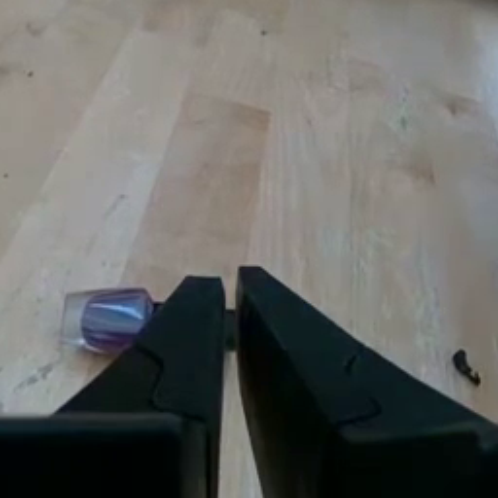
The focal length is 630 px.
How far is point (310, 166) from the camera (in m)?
0.327
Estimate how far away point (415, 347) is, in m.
0.251
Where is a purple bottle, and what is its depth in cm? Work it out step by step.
Pixel: (109, 314)
Opposite edges: (106, 290), (106, 353)
Apparent size = 353 - 290 = 63 px
Real size ~ 2.1 cm
Distance = focal length * real size / apparent size = 630 * 2.1 / 63 = 21.0 cm
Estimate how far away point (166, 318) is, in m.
0.083
